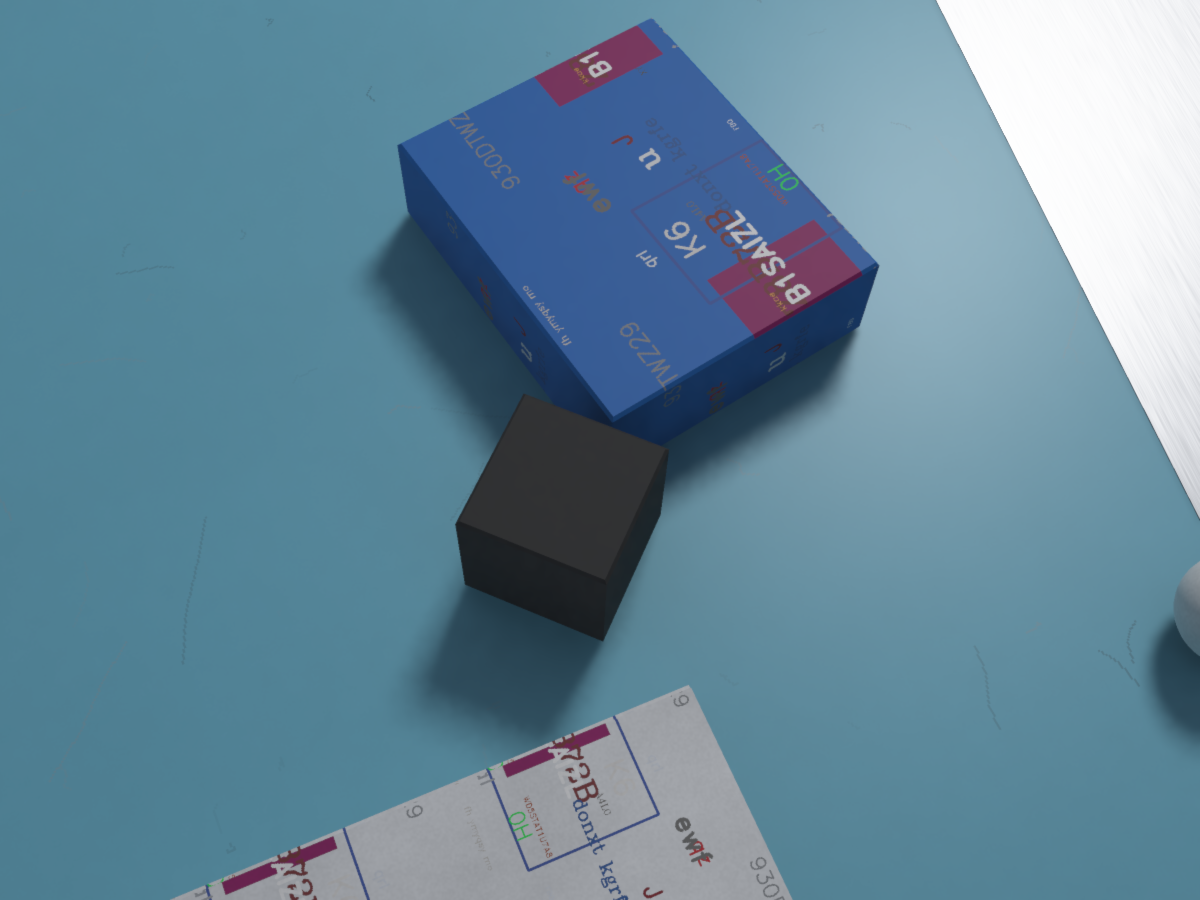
<question>Can you tell how far the box at column 635, row 237 is from the camera? Use a full sentence.</question>
<answer>The estimated depth of the box at column 635, row 237 from the camera is 34.5 cm.</answer>
<question>Less than 43 cm between the lens and the block at column 562, row 516? (yes/no)</question>
<answer>Yes.</answer>
<question>What's the camera's distance to the point at column 559, row 289? Use a full sentence.</question>
<answer>The estimated depth of the point at column 559, row 289 from the camera is 33.8 cm.</answer>
<question>What is the range offset of the point at column 780, row 0 behind the point at column 465, row 823? Use a full sentence.</question>
<answer>Measured from the camera, the point at column 780, row 0 sits behind the point at column 465, row 823 by 12.1 cm.</answer>
<question>How far away from the viewer does the point at column 558, row 579 sit? Use a full sentence.</question>
<answer>From the lens, the point at column 558, row 579 is about 30.6 cm away.</answer>
<question>How far does the point at column 339, row 498 lie from the point of view of this shot? Use a full sentence.</question>
<answer>The range from the camera to the point at column 339, row 498 is 34.3 cm.</answer>
<question>how far between the box at column 635, row 237 and the block at column 562, row 516
Use a full sentence.</question>
<answer>Measured point to point, the box at column 635, row 237 and the block at column 562, row 516 are 7.7 cm apart.</answer>
<question>At what distance from the camera does the point at column 532, row 226 appear? Use a full sentence.</question>
<answer>Measured from the camera, the point at column 532, row 226 is 34.6 cm away.</answer>
